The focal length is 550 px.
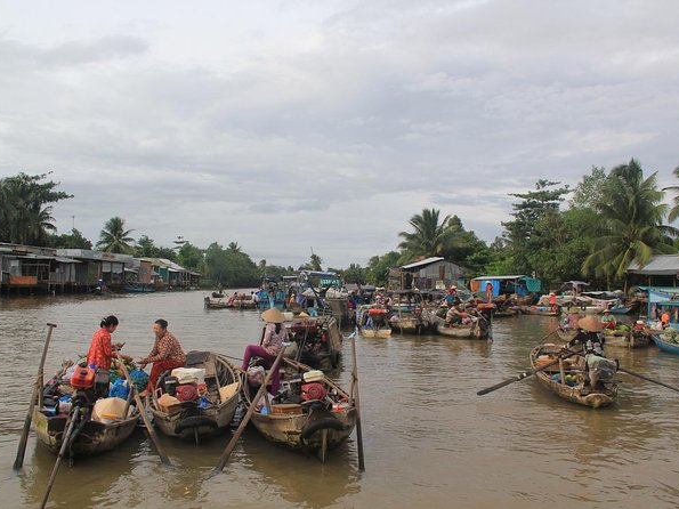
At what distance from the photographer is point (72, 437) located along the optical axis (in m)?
6.03

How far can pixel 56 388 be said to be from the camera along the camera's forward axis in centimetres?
756

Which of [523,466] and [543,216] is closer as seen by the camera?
[523,466]

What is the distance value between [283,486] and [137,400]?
2.09 meters

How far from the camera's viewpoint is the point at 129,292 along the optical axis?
172ft

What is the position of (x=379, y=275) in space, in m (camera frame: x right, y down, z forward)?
(3.86, 2.05, 53.47)

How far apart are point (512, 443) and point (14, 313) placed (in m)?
24.0

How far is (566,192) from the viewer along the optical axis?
40196 mm

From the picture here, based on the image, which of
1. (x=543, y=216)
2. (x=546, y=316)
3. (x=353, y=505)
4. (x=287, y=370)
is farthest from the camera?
(x=543, y=216)

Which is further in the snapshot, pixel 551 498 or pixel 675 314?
pixel 675 314

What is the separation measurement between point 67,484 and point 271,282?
83.3ft

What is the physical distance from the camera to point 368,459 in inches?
276

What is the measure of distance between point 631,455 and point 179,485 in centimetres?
582

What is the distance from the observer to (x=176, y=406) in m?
6.99

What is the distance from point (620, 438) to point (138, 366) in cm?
739

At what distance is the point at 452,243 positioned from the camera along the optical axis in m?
44.6

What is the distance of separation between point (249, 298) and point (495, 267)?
1836cm

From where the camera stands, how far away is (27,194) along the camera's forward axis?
4269cm

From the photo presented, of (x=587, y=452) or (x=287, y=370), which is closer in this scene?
(x=587, y=452)

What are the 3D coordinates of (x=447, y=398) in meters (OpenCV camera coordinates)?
(2.05, 2.73, 10.47)

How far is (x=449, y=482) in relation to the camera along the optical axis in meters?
6.46

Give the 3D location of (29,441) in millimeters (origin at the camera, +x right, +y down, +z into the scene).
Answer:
(-4087, 2458, 7170)

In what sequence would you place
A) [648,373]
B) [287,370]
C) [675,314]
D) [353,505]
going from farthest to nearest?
[675,314] → [648,373] → [287,370] → [353,505]
